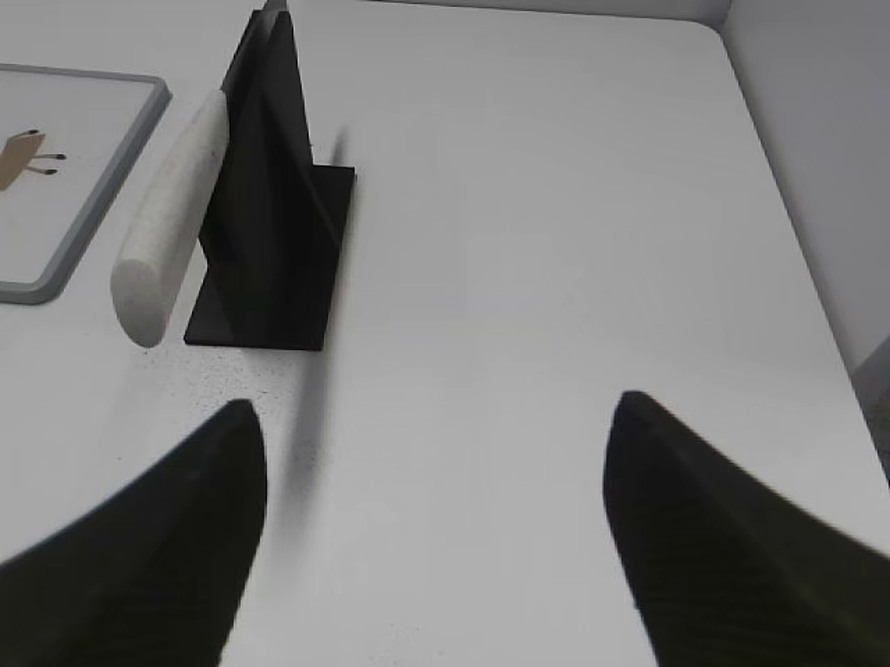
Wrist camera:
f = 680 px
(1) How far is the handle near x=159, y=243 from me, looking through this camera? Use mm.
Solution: 237 mm
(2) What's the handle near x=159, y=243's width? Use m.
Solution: 0.024 m
